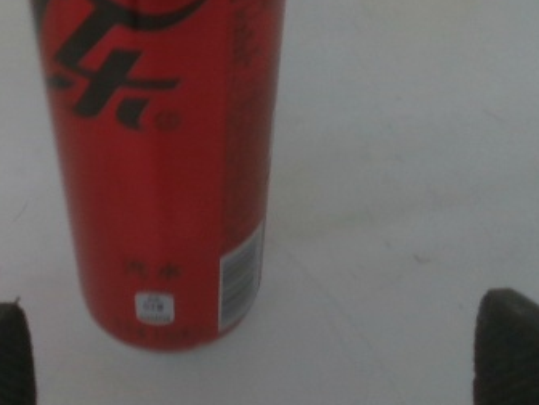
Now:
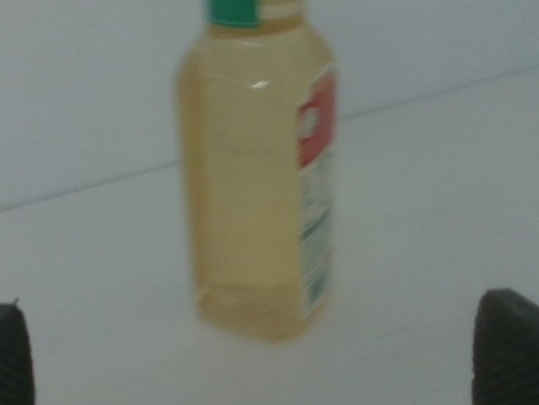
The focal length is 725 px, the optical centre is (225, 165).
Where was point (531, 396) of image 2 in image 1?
on the gripper
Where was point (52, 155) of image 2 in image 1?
out of view
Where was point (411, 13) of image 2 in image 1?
out of view
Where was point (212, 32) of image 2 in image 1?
out of view
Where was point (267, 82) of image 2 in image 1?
out of view
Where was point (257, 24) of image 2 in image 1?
out of view
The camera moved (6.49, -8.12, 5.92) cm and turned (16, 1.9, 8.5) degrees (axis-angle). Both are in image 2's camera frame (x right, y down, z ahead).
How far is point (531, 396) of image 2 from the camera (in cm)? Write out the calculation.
Same point in image 1: it moves with the camera, so can't triangulate
Estimated depth ~ 9.8 cm
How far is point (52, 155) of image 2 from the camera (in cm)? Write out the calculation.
Same point in image 1: out of view, so can't triangulate
Estimated depth ~ 46.4 cm
